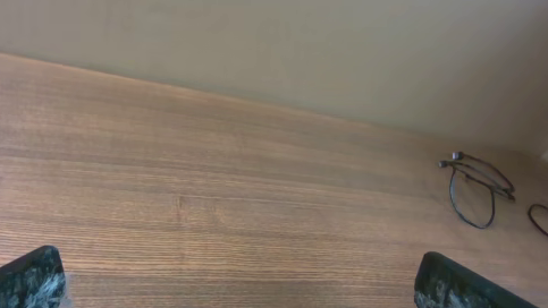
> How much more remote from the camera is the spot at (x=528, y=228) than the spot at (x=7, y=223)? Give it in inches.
12.9 inches
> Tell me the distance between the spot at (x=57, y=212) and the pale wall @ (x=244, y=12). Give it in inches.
16.4 inches
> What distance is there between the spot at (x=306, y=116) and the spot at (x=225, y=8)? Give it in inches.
9.5 inches
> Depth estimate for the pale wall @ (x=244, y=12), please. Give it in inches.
22.9 inches
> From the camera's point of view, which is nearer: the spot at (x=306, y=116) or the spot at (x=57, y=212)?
the spot at (x=57, y=212)
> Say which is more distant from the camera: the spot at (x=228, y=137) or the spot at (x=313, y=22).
the spot at (x=313, y=22)
